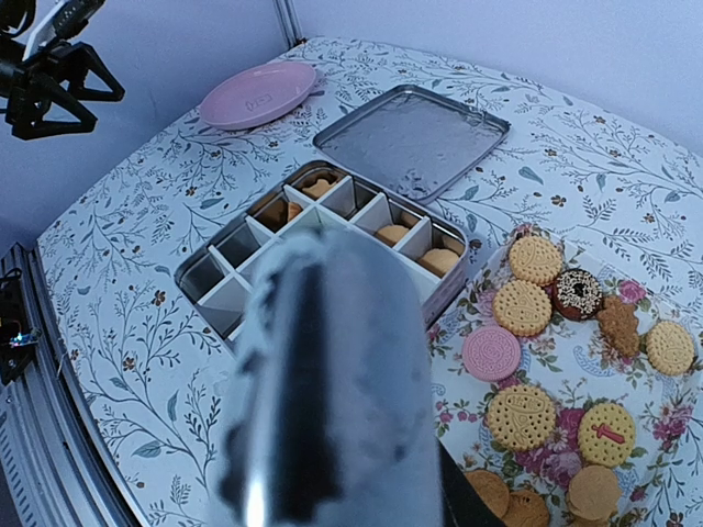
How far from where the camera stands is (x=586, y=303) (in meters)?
0.251

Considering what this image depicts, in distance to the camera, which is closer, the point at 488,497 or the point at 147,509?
the point at 488,497

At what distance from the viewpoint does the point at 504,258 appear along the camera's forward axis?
304 millimetres

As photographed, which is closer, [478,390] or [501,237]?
[478,390]

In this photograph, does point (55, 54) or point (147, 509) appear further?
point (55, 54)

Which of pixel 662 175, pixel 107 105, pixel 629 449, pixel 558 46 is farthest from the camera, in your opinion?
pixel 107 105

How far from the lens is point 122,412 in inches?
11.12

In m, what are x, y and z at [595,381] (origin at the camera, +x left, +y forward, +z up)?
(-0.181, 0.229, -0.090)

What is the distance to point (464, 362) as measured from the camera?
0.845ft

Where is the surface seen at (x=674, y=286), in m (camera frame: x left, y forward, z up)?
(-0.299, 0.257, -0.023)

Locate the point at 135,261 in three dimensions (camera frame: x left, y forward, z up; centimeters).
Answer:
(25.9, 39.6, -0.1)

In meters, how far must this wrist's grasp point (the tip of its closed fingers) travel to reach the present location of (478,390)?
0.182

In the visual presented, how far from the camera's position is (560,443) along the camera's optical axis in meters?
0.209

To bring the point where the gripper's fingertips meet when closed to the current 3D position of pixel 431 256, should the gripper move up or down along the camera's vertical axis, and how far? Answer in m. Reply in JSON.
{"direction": "up", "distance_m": 0.056}

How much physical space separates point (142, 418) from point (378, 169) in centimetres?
34.7

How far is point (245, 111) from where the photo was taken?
549 mm

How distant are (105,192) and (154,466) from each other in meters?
0.449

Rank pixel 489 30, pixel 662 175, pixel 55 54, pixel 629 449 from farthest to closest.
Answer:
pixel 489 30 > pixel 662 175 > pixel 55 54 > pixel 629 449

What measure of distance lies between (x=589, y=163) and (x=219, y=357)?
0.440 metres

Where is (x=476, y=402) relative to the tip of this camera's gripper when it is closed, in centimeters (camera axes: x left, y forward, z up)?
(-8.6, 14.9, -4.8)

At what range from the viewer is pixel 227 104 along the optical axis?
575mm

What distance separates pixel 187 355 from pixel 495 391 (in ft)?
0.855

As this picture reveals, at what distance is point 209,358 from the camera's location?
0.999 ft

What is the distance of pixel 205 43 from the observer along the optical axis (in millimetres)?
619

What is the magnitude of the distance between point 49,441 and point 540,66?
79.1 centimetres

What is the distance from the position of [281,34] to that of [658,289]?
33.17 inches

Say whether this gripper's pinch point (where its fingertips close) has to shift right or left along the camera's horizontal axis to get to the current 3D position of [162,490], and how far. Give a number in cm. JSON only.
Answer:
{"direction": "left", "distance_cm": 15.5}
